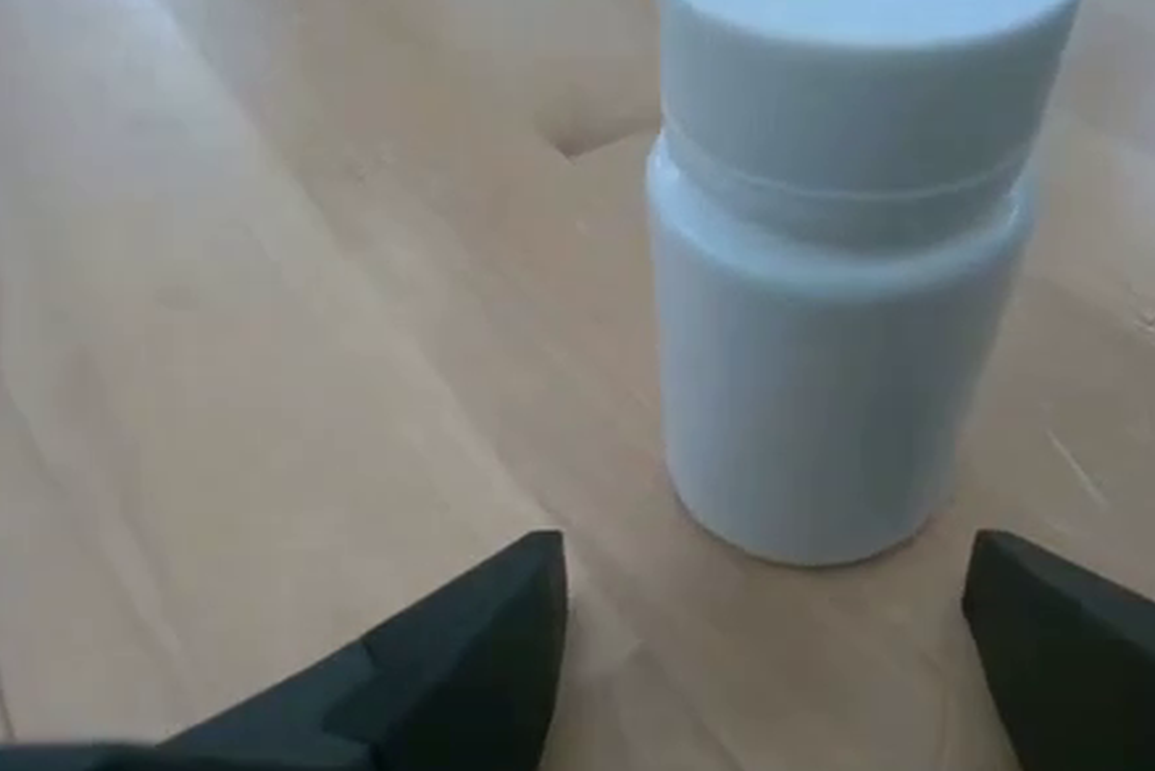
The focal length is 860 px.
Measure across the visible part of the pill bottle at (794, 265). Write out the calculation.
Real size ≈ 3.7 cm
Endpoints: (656, 265), (1011, 265)
Apparent size = 1011 − 656 = 355 px
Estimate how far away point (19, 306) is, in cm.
18.1
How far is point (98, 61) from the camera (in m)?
0.261
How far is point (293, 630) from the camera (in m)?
0.125
